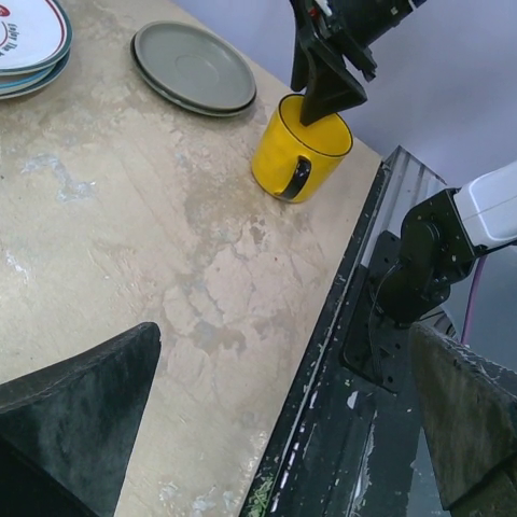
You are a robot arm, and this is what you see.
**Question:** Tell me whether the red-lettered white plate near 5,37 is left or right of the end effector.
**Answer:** left

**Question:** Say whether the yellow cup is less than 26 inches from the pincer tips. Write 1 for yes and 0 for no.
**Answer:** 1

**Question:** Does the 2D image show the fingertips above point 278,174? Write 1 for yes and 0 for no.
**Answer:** 0

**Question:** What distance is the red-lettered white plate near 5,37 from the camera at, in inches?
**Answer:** approx. 14.7 inches

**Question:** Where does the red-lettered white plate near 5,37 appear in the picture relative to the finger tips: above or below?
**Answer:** above

